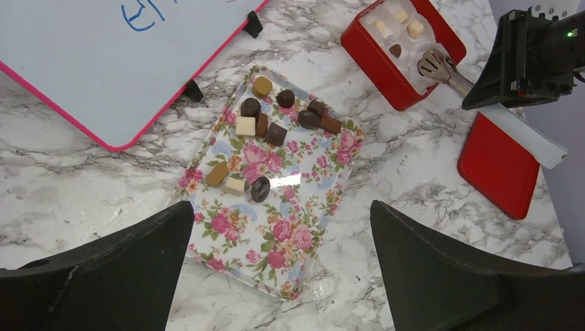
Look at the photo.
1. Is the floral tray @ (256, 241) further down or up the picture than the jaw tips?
Down
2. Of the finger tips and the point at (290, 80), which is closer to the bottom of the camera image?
The finger tips
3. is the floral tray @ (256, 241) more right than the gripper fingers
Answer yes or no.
No
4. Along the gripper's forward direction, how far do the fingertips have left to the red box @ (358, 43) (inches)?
About 16.3in
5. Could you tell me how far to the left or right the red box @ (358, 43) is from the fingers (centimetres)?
11.9cm right
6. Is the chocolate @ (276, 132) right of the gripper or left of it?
Left
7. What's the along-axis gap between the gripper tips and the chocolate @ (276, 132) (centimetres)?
About 23.8cm
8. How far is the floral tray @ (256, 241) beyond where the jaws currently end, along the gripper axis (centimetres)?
About 10.9cm
